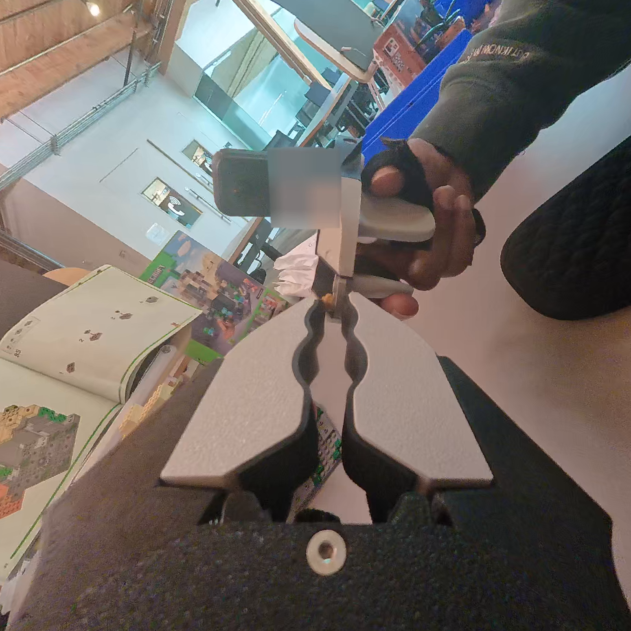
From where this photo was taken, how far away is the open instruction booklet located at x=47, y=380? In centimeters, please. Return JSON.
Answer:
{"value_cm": 44.1}
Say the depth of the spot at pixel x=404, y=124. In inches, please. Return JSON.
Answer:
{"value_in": 20.9}
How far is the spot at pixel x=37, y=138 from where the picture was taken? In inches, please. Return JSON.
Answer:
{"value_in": 167.1}
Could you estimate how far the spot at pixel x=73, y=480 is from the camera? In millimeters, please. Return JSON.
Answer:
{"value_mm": 388}
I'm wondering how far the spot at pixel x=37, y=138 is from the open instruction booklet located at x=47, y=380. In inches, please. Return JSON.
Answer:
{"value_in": 209.7}
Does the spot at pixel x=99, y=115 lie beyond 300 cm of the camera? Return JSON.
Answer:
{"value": true}
